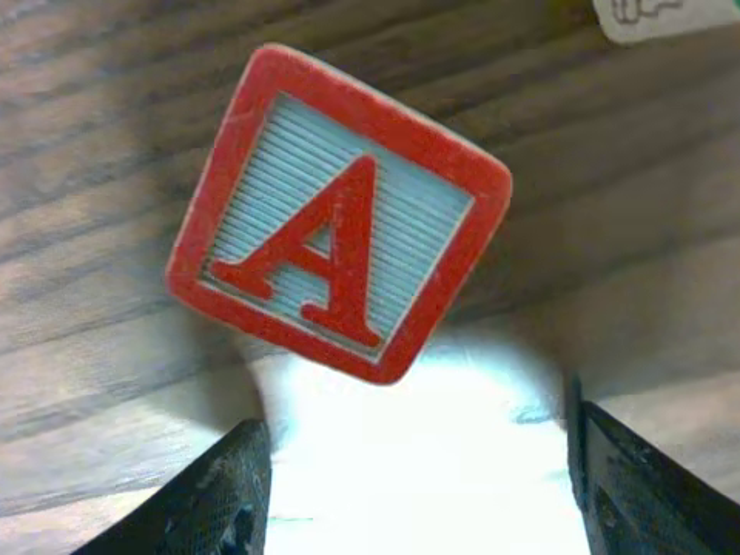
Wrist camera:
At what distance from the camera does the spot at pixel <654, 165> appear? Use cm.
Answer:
~8.0 centimetres
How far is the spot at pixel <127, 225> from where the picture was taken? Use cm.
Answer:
~8.6 centimetres
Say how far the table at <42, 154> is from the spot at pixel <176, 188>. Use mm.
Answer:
~21 millimetres
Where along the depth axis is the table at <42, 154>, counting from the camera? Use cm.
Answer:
~8.3 centimetres
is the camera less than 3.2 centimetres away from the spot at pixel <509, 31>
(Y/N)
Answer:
N
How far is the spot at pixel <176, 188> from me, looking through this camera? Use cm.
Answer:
~8.4 centimetres
